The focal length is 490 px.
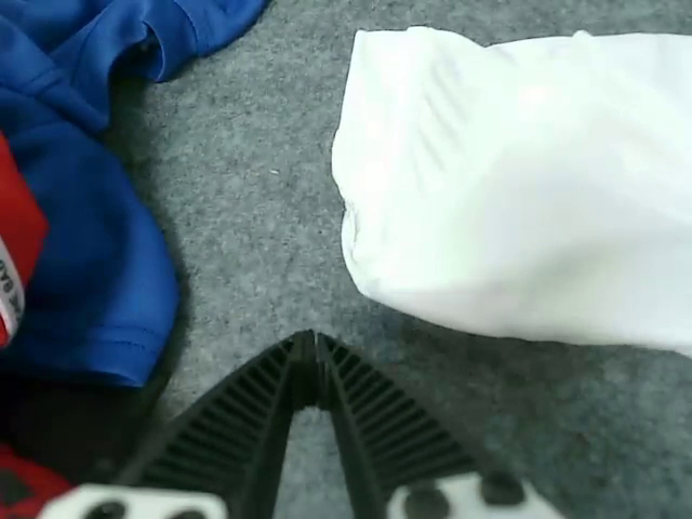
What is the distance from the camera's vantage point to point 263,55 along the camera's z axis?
0.696ft

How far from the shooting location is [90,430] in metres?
0.153

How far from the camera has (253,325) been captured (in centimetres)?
16.9

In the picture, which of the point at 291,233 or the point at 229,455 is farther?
the point at 291,233

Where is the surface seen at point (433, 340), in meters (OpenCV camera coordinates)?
(0.029, 0.026, 0.161)

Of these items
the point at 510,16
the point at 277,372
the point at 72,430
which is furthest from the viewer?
the point at 510,16

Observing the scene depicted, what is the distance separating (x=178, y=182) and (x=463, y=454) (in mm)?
153

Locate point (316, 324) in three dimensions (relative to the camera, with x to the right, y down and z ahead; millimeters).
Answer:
(-10, 22, 167)

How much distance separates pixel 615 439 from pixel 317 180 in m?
0.130

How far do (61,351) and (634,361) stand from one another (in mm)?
181

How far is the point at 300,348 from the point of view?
12.2 centimetres

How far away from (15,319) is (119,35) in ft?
0.394

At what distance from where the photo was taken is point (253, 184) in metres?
0.189

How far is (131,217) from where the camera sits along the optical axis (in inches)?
6.85

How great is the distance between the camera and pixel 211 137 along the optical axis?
7.83 inches

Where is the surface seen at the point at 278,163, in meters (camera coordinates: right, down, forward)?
(-0.026, -0.038, 0.191)

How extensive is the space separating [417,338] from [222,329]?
2.65 inches

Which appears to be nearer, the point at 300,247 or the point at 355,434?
the point at 355,434

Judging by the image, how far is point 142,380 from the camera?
0.152m

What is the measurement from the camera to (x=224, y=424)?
9.3 cm

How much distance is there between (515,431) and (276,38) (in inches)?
7.19

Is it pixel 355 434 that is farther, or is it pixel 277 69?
pixel 277 69

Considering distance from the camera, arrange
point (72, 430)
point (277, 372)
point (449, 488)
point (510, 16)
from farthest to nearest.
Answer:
point (510, 16) > point (72, 430) > point (277, 372) > point (449, 488)
